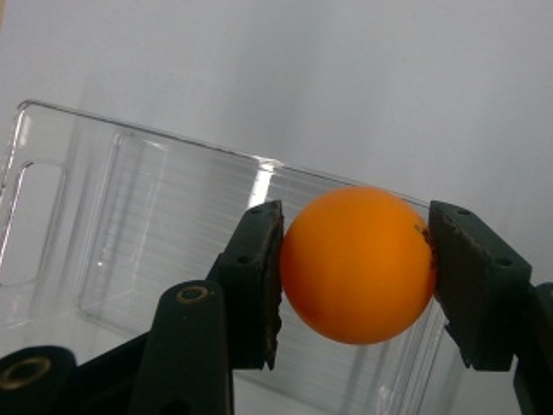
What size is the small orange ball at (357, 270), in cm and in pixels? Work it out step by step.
True span ≈ 3.4 cm
Opposite edges: (357, 187), (357, 343)
Span in pixels = 343 - 187 = 156 px
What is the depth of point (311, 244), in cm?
7.9
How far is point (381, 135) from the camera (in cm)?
25.2
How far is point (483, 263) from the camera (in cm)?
6.5
